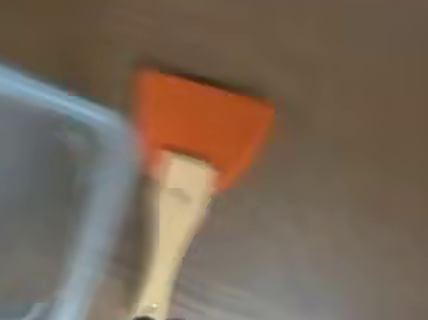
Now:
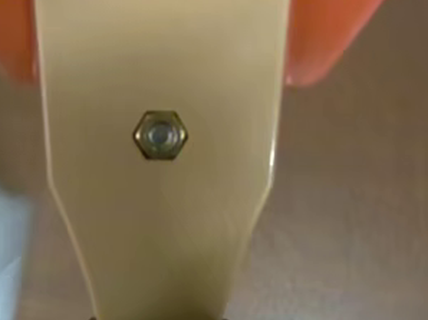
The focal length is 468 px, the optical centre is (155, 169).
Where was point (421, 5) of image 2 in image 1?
out of view
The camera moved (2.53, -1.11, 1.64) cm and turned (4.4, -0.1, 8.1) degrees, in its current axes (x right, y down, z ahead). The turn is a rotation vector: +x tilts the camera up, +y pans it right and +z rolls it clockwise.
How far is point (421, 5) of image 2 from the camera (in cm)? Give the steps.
Same point in image 1: out of view, so can't triangulate
Estimated depth ≈ 31.0 cm
